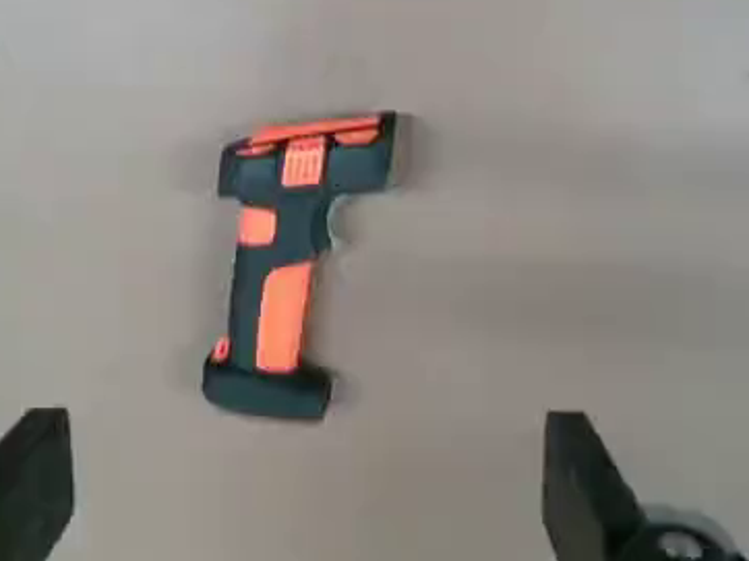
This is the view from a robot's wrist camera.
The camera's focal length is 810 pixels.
Q: Check whether the end effector's approach axis comes within 2.7 cm of the scanner.
A: no
Q: How far must you still advance to be level with the scanner (centimetres)? Round it.
A: 30
